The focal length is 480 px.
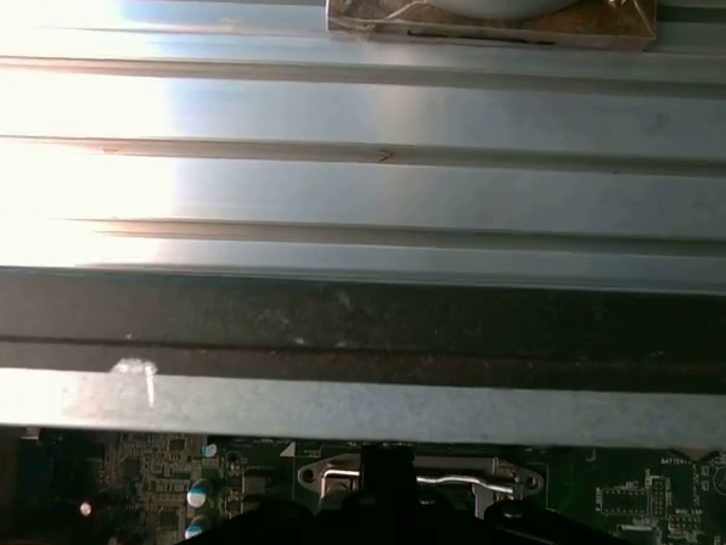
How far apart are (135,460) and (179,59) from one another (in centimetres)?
18.9

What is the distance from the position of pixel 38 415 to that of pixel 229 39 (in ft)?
0.75

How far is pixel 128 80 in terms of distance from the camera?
0.24 m

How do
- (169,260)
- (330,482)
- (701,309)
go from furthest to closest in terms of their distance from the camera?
1. (169,260)
2. (330,482)
3. (701,309)

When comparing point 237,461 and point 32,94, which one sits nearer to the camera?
point 237,461

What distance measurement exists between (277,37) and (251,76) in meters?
0.02

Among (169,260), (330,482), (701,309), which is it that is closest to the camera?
(701,309)

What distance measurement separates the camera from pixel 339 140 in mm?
238

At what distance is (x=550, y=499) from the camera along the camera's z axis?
20.2 cm

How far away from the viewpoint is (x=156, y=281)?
57 millimetres

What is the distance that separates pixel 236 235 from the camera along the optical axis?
0.24 meters

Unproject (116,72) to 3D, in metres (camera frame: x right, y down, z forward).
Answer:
(-0.123, -0.099, 0.237)

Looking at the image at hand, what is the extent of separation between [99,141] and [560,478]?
26.4 cm

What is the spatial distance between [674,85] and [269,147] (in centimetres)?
20.4

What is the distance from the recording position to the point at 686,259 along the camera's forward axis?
0.24m

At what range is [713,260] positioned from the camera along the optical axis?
0.24 metres

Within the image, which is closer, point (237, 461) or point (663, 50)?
point (237, 461)

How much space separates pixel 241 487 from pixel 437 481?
0.267 feet

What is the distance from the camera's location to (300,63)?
239mm

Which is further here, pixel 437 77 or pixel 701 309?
pixel 437 77

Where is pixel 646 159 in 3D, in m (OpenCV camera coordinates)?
(0.140, -0.056, 0.240)

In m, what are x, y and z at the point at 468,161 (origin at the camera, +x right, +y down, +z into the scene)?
(0.052, -0.055, 0.239)

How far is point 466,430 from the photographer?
0.06m
